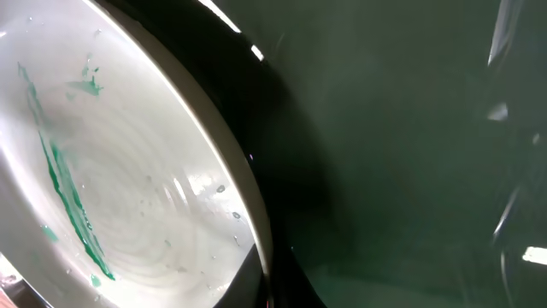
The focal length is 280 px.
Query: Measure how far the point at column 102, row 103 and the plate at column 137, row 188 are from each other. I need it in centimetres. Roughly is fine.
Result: 4
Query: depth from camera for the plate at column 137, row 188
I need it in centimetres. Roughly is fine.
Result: 11
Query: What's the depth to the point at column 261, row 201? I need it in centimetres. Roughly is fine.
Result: 8
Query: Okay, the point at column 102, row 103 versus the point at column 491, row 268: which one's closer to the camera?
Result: point at column 491, row 268
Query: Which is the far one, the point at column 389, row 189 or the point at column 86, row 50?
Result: point at column 86, row 50
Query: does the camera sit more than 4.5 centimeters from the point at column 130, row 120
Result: Yes.
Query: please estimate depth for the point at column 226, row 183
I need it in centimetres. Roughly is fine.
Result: 9
